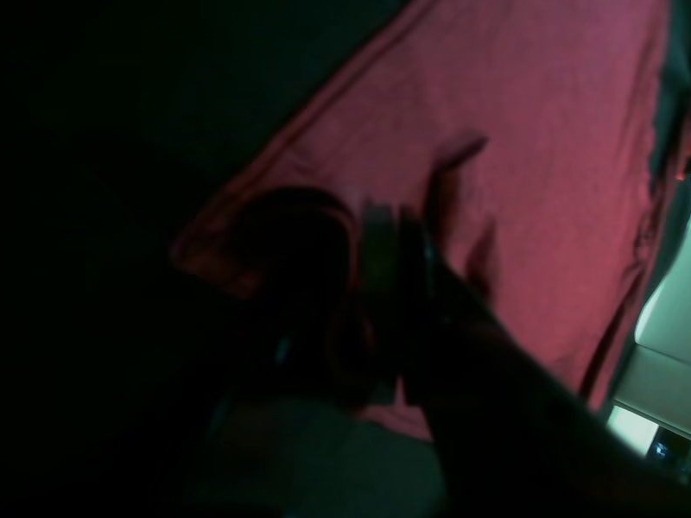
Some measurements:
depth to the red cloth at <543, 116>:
29 cm
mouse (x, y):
mouse not visible
